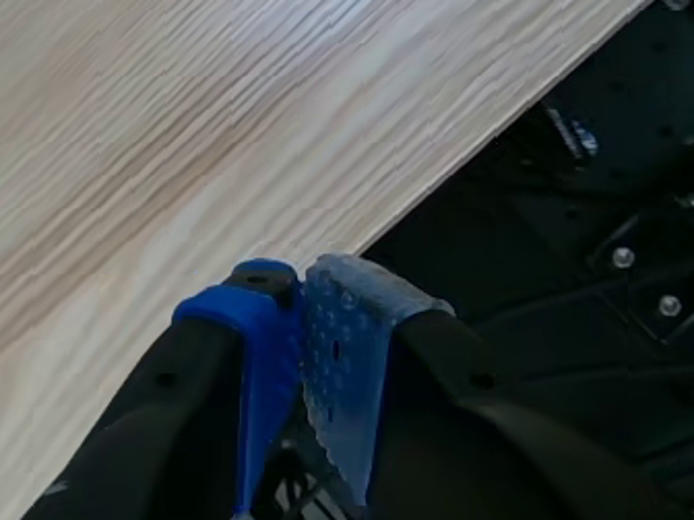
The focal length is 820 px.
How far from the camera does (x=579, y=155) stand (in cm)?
40.5

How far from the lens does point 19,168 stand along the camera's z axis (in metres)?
0.191

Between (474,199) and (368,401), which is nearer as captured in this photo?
(368,401)

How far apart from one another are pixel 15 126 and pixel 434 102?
0.334 ft

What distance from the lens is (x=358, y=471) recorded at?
0.116m

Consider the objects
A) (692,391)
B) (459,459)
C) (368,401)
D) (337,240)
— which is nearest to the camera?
(459,459)

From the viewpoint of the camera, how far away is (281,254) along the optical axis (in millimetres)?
189

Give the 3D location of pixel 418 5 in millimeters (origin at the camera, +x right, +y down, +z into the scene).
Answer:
(16, -60, 196)

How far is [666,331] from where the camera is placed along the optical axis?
0.394 meters

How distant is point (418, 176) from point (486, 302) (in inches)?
9.04

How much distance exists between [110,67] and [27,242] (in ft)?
0.156

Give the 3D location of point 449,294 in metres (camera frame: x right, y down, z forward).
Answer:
(0.049, 0.017, 0.411)

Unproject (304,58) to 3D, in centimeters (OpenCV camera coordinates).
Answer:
(-1.0, -4.8, 19.4)

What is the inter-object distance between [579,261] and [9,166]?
0.961ft

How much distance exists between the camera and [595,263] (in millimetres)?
402

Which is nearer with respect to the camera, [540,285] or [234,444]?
[234,444]

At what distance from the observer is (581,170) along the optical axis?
410 millimetres

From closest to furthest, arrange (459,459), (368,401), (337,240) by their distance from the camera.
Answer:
(459,459)
(368,401)
(337,240)

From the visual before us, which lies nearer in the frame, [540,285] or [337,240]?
[337,240]

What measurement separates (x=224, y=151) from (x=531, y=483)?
13.1 cm

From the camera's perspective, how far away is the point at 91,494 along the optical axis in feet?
0.231

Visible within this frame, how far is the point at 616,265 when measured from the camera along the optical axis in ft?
1.312

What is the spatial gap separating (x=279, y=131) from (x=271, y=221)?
0.072 ft
